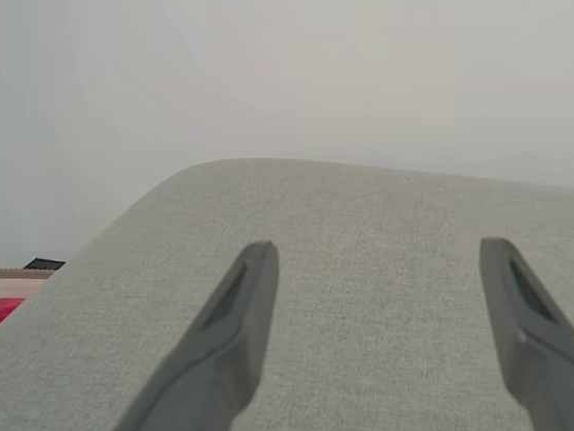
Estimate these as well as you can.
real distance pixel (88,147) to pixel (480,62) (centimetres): 61.5
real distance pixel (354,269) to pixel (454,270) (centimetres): 7.1
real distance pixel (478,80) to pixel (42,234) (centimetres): 80.2
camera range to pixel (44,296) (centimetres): 38.0
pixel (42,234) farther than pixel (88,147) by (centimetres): 13.7
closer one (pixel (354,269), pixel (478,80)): pixel (354,269)
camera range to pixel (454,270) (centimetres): 35.2
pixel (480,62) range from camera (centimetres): 61.8
